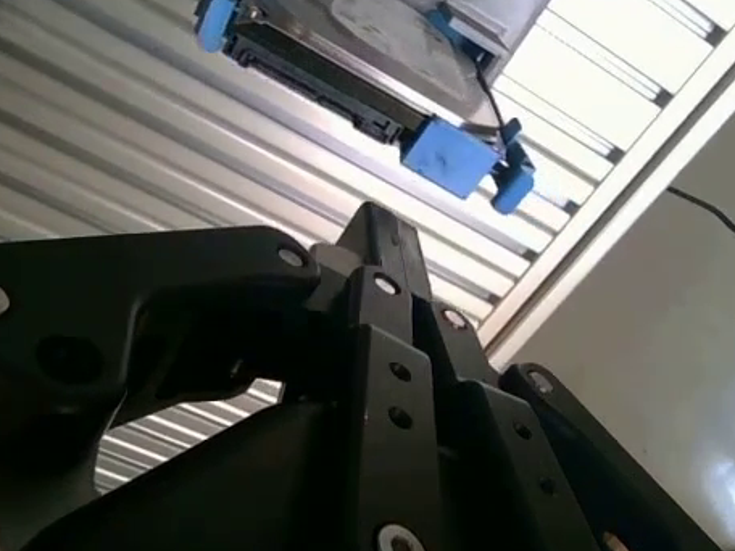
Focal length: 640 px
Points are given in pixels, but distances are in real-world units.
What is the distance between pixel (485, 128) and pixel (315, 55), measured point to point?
Straight-line distance, pixel (485, 128) to pixel (315, 55): 64 mm.

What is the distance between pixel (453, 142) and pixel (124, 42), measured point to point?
Straight-line distance, pixel (453, 142) to pixel (124, 42): 221 mm.

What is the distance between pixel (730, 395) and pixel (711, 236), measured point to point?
Straight-line distance, pixel (730, 395) to pixel (711, 236): 471 mm.

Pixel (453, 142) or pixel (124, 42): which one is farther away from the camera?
Given pixel (453, 142) and pixel (124, 42), the farther one from the lens is pixel (124, 42).

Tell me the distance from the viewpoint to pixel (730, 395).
Pixel (730, 395) sits 1534 mm from the camera.

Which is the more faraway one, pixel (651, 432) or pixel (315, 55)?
Of the pair pixel (651, 432) and pixel (315, 55), the one farther out is pixel (651, 432).

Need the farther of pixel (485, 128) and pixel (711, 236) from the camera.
Of pixel (485, 128) and pixel (711, 236), the one sitting further away is pixel (711, 236).

